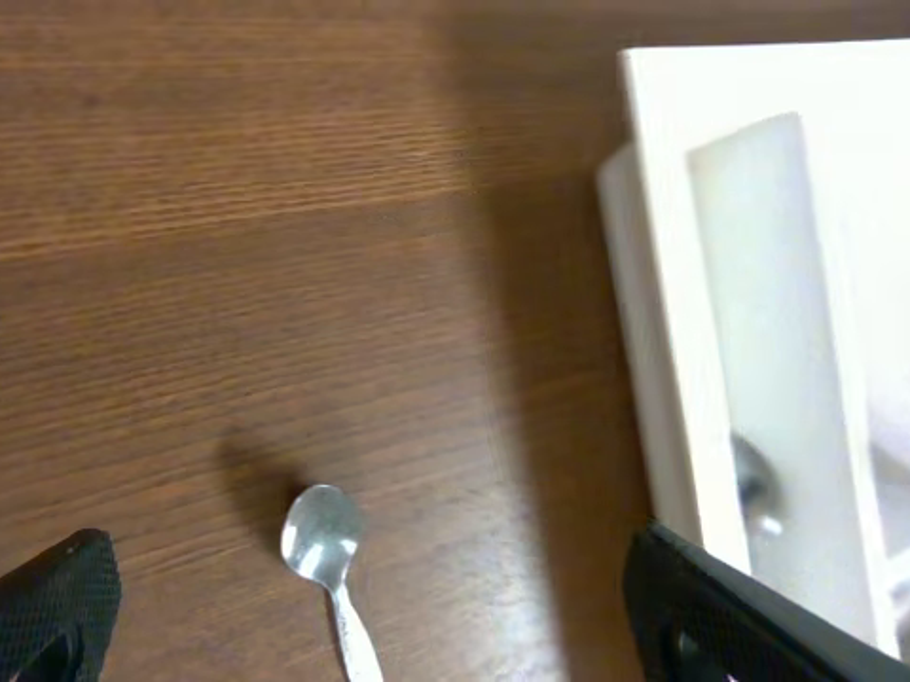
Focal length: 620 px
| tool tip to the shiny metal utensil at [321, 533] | 114 millimeters |
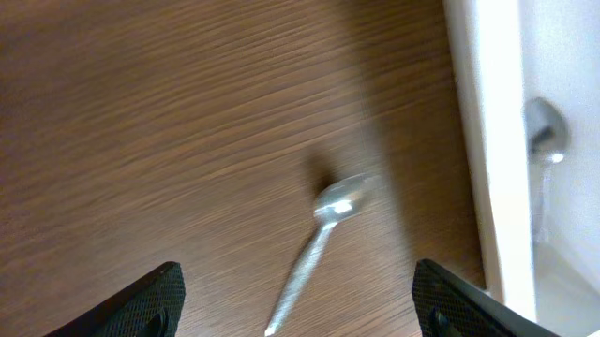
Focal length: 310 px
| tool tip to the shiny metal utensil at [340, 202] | 100 millimeters |
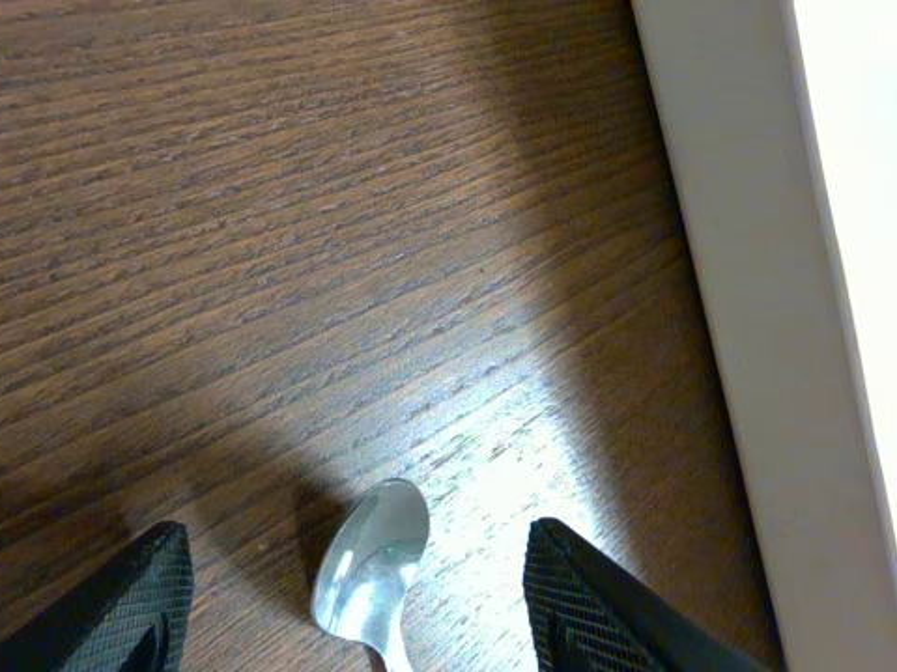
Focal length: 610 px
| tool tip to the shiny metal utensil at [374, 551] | 24 millimeters |
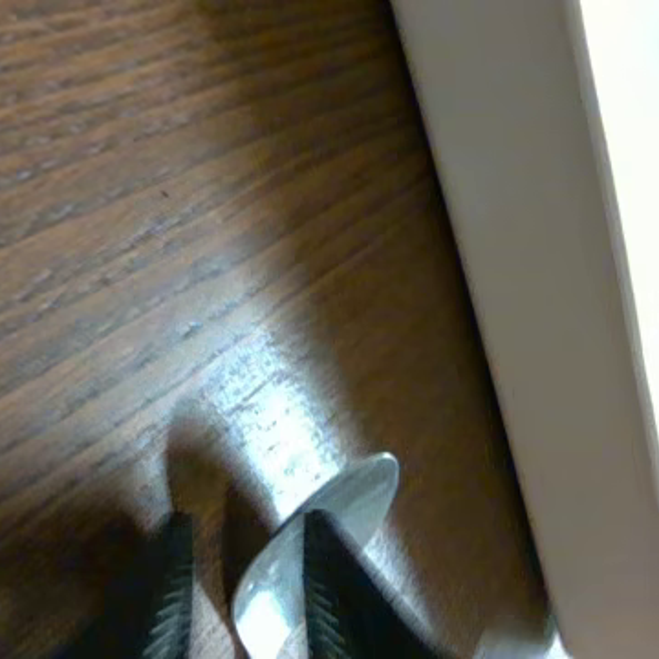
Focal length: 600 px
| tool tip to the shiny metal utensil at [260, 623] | 25 millimeters |
